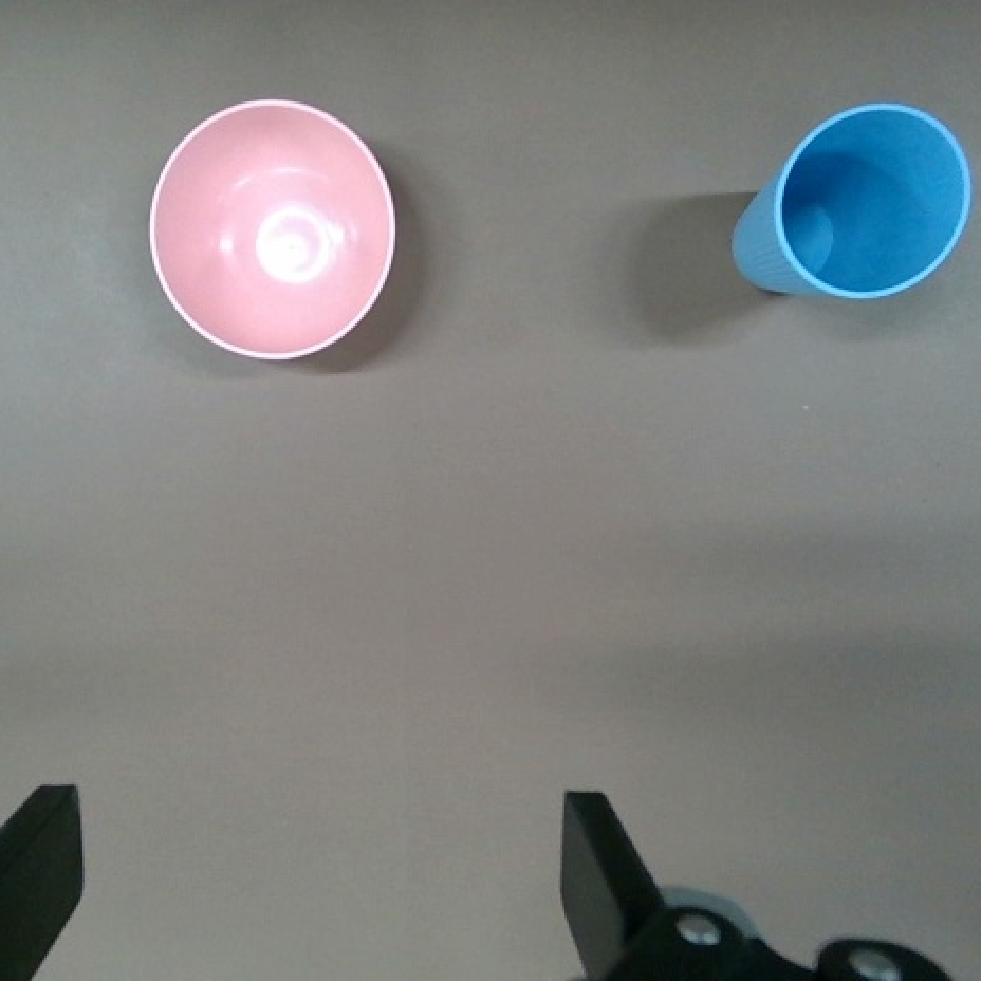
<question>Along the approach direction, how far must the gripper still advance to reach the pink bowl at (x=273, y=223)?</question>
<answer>13.8 in.</answer>
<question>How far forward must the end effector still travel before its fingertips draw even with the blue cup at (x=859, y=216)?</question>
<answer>11.5 in.</answer>
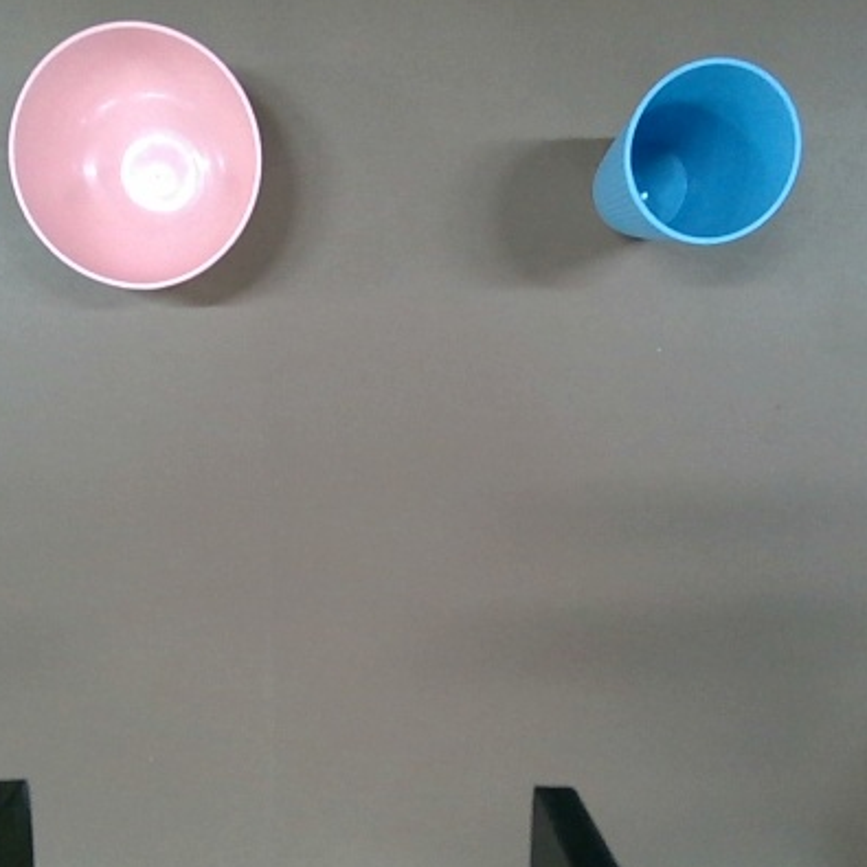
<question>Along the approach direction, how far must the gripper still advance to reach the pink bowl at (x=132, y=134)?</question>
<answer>14.1 in.</answer>
